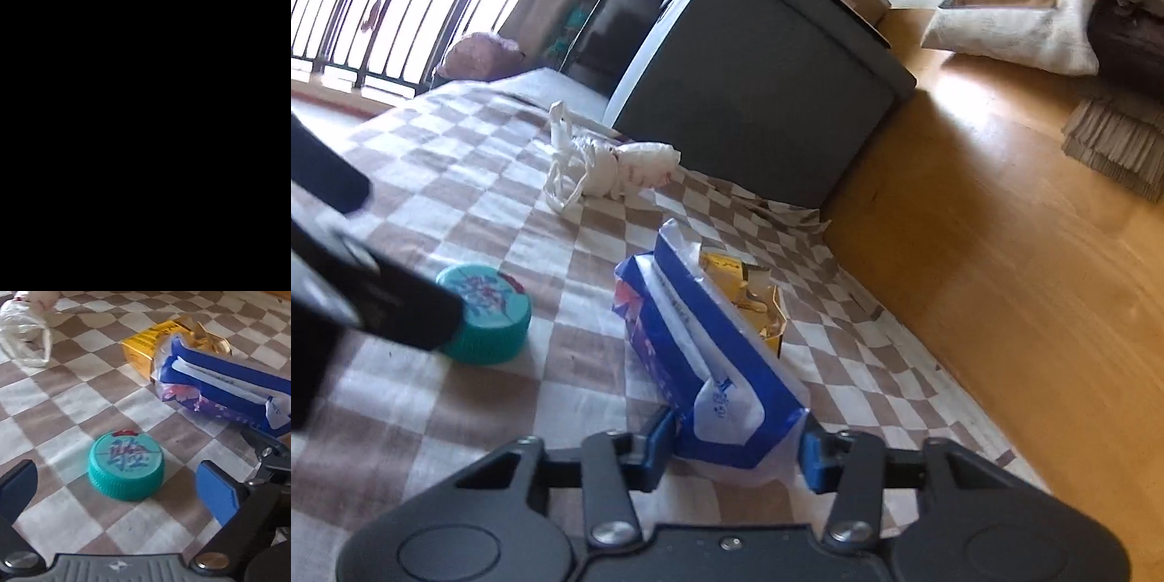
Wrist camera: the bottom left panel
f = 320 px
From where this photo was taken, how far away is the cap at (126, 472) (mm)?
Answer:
186
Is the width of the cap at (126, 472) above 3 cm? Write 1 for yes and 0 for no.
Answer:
1
